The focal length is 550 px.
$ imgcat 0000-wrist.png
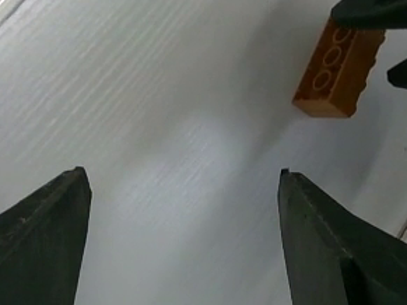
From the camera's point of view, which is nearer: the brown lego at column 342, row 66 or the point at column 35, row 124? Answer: point at column 35, row 124
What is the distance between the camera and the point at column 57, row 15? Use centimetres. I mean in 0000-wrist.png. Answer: 24.7
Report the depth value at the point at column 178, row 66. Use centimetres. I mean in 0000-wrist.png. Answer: 27.9
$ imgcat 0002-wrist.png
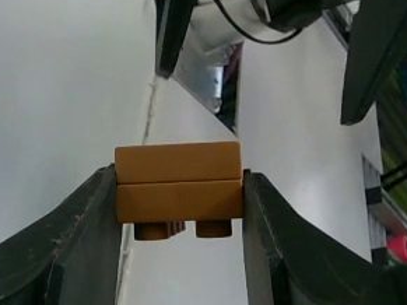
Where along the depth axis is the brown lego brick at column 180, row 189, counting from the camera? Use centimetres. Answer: 13.6
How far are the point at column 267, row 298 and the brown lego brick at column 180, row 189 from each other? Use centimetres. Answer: 5.3
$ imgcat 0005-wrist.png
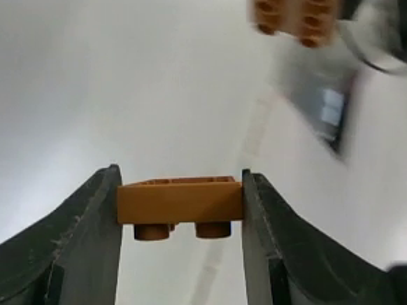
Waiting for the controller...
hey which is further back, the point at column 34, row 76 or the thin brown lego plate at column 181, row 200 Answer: point at column 34, row 76
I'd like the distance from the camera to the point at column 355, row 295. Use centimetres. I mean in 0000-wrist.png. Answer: 7.5
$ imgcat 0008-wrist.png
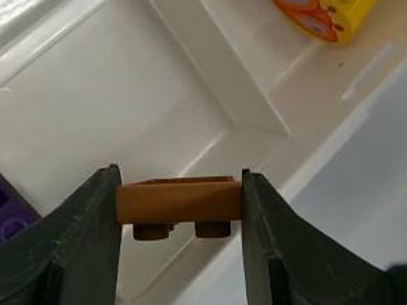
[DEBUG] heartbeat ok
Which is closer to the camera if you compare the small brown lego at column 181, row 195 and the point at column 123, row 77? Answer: small brown lego at column 181, row 195
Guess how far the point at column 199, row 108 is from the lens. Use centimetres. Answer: 23.5
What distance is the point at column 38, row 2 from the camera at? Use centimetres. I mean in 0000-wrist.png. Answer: 24.2
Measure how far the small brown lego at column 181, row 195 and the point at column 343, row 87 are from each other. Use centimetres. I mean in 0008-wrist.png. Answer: 11.2
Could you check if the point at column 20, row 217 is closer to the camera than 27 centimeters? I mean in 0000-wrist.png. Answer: Yes
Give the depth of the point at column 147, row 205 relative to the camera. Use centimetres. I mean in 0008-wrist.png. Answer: 13.6
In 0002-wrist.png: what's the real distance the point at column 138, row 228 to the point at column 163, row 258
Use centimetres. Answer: 31.4
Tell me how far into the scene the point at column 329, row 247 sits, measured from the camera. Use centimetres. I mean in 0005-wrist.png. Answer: 9.2
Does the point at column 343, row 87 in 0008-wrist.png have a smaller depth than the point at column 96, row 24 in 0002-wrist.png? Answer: Yes
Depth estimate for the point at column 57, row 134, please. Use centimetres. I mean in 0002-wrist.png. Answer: 39.2
